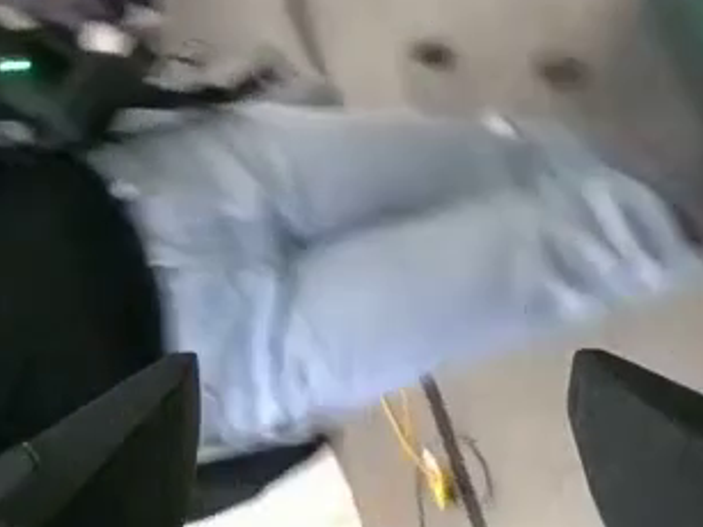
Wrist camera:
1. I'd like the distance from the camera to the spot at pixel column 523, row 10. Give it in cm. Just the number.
135
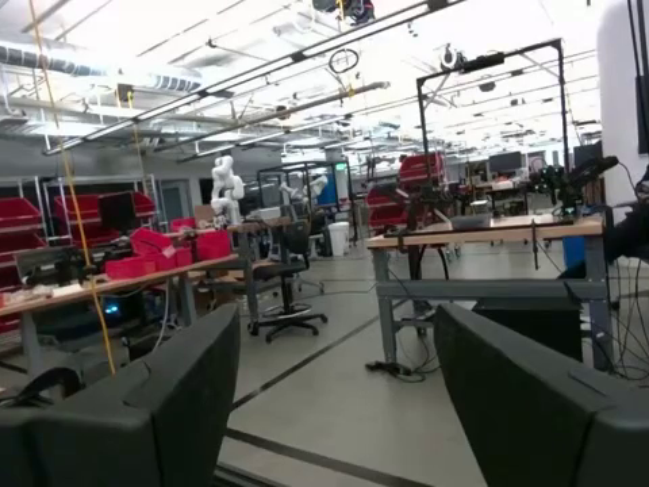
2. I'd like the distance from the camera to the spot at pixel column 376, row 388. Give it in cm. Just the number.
247
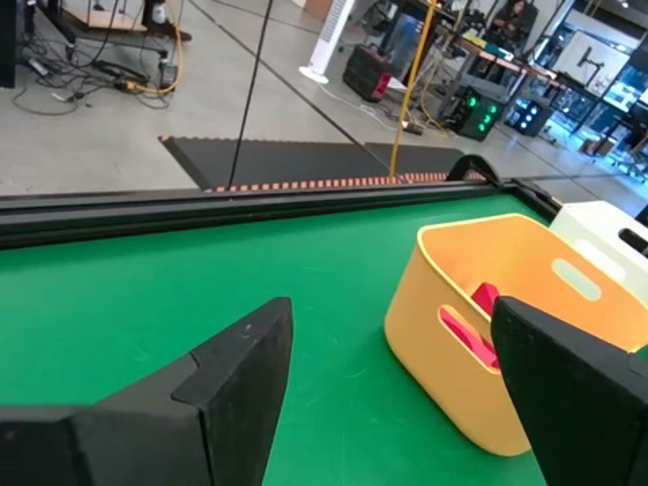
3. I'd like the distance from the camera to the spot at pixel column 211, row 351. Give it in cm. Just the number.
8
